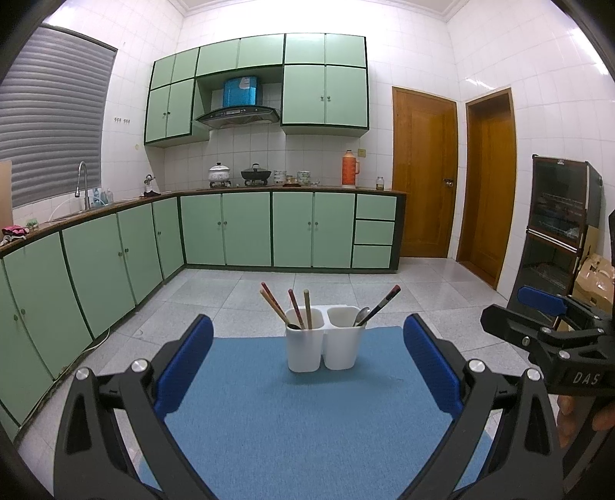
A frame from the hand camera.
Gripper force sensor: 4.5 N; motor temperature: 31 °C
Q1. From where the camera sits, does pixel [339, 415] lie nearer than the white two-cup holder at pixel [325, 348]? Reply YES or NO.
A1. YES

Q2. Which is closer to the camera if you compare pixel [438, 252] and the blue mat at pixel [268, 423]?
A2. the blue mat at pixel [268, 423]

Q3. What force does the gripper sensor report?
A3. 4.5 N

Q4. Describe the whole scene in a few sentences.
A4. A gripper with blue pads reaches over a blue surface where a white double container holds several long-handled items. Behind it is a tiled kitchen with green cabinets along the walls, a range hood and pots on the counter. Two brown wooden doors and a dark rack are on the right.

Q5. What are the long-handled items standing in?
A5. A white double container

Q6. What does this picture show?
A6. It shows a robot-style gripper in front of a white container of long-handled items, with a green-cabinet kitchen in the background.

